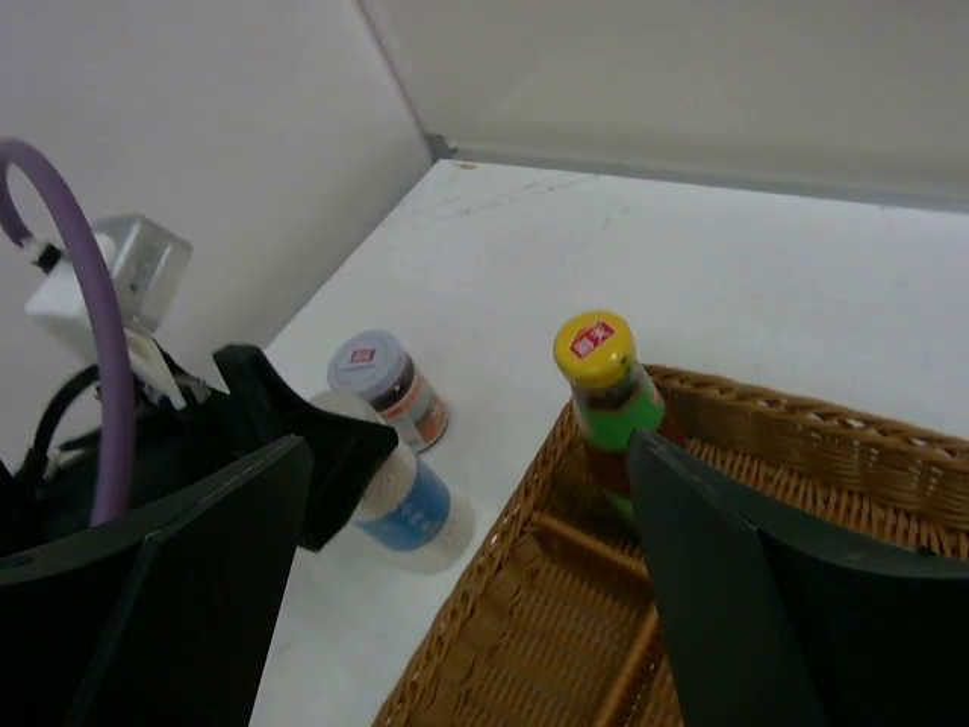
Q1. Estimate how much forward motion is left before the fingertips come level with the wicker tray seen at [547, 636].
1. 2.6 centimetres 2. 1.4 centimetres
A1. 1. 2.6 centimetres

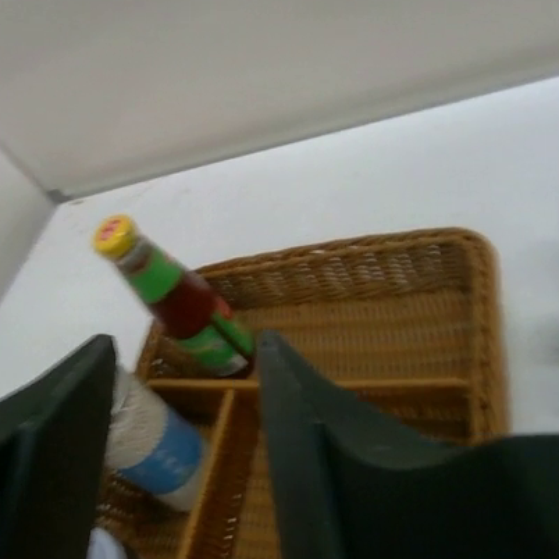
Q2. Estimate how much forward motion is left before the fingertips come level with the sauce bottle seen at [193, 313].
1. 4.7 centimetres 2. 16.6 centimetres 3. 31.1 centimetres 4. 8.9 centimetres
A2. 2. 16.6 centimetres

